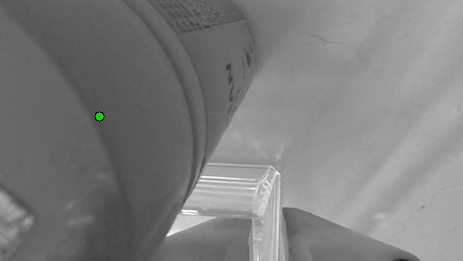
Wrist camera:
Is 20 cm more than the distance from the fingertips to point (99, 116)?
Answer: Yes.
